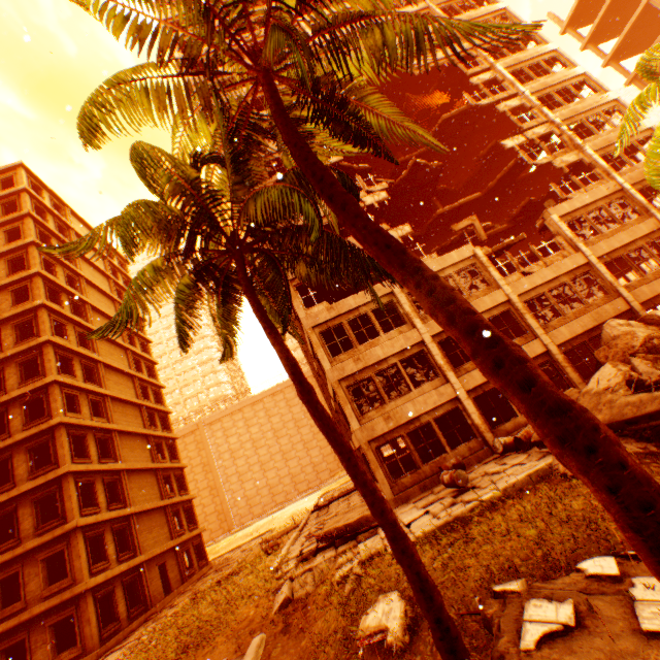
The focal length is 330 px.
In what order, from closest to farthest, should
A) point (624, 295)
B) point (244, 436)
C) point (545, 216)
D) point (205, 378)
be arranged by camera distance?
point (624, 295)
point (545, 216)
point (244, 436)
point (205, 378)

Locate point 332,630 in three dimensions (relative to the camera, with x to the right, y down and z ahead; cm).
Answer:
(6, 701, 769)

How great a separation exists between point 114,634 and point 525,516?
22820 millimetres

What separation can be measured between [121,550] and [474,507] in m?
24.9

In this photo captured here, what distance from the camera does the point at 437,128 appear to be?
82.6 ft

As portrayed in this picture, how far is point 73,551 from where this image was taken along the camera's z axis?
58.9ft

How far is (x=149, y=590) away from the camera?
21.3 meters

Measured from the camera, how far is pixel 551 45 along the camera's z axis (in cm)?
2394

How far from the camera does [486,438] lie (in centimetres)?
1423

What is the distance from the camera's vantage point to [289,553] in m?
14.3

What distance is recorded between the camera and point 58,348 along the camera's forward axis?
76.7 ft

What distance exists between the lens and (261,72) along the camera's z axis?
6.13m

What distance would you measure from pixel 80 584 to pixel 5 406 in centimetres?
1197

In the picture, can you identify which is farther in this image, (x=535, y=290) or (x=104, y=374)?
(x=104, y=374)

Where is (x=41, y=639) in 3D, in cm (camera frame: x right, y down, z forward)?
(-1453, 1563, 1664)

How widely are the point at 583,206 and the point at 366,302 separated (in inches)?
545

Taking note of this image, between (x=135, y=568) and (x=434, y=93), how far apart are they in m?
40.7

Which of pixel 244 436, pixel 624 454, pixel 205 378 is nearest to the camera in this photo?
pixel 624 454

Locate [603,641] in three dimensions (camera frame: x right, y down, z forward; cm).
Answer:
(282, 321, 340)

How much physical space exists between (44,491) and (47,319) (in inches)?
457

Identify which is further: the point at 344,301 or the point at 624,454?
the point at 344,301

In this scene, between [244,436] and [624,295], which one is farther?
[244,436]

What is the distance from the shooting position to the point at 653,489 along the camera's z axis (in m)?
2.21
